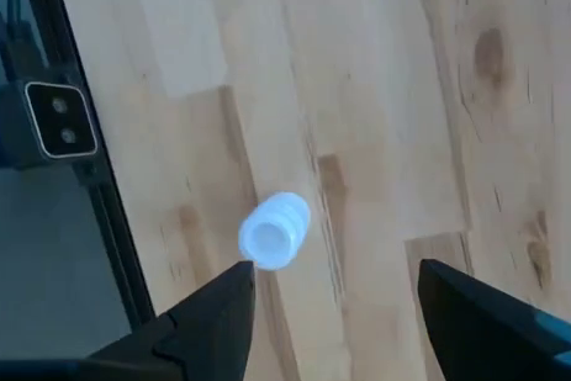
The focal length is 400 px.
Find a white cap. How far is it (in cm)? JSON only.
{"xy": [274, 229], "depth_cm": 20.0}
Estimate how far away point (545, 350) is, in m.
0.060
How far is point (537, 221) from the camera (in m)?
0.245
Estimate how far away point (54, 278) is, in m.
1.078
